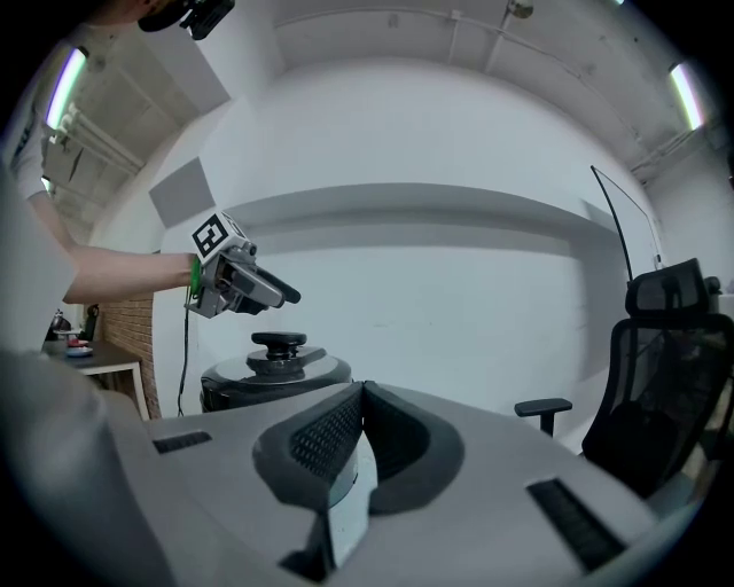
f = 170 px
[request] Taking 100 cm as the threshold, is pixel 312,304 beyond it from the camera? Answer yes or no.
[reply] no
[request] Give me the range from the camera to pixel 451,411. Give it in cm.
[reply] around 6.7 cm
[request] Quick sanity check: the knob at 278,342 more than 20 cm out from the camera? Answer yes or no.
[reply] yes
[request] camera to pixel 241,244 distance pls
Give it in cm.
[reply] around 24.6 cm
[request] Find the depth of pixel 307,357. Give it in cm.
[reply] around 27.5 cm
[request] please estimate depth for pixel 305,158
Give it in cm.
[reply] around 50.7 cm
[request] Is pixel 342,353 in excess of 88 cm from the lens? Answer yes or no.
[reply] no
